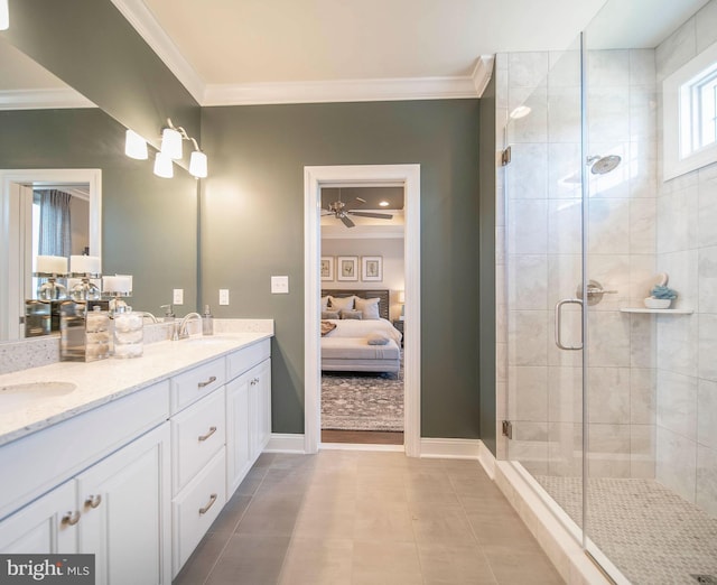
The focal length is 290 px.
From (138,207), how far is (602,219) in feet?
8.61

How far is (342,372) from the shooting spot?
401cm

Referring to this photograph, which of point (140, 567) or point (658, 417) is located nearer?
point (140, 567)

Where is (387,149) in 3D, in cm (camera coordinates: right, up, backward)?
(21, 103, -211)

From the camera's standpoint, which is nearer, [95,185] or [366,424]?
[95,185]

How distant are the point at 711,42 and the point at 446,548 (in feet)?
8.81

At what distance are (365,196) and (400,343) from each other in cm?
233

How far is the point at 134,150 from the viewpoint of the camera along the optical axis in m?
1.62

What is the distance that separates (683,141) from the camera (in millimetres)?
1535

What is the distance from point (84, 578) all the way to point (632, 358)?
2.51 metres

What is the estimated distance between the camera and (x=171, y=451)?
1.08 metres

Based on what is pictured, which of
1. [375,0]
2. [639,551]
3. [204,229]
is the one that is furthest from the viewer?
[204,229]

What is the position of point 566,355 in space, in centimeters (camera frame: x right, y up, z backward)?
(121, -37, -170)

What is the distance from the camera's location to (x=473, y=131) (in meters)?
2.08

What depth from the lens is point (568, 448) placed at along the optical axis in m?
1.68

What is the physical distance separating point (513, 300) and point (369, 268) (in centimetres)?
434

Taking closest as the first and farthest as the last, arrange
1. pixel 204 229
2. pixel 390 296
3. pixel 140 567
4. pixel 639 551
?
pixel 140 567
pixel 639 551
pixel 204 229
pixel 390 296

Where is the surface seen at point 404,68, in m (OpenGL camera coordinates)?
(0.31, 1.49, -1.95)

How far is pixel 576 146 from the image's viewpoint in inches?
65.2

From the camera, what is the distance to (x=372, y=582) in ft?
3.81

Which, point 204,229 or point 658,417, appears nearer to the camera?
point 658,417

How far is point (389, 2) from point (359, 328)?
350 centimetres

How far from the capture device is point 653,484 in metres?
1.65
